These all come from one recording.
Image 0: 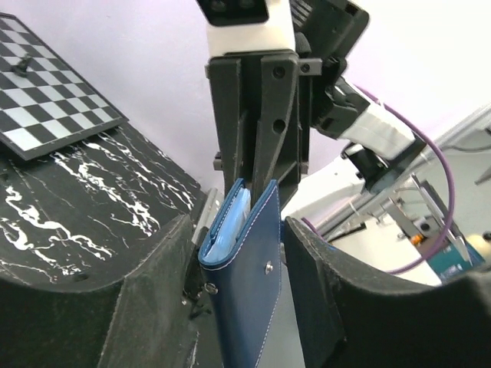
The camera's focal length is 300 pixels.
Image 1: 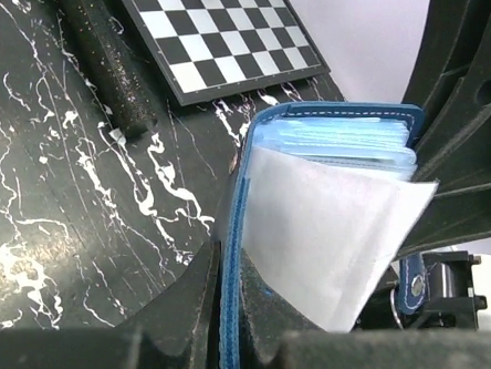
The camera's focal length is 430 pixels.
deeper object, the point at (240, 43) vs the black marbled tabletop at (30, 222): point at (240, 43)
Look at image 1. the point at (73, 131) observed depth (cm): 40.2
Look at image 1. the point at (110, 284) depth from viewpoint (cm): 36.3
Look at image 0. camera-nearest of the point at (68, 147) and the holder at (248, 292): holder at (248, 292)
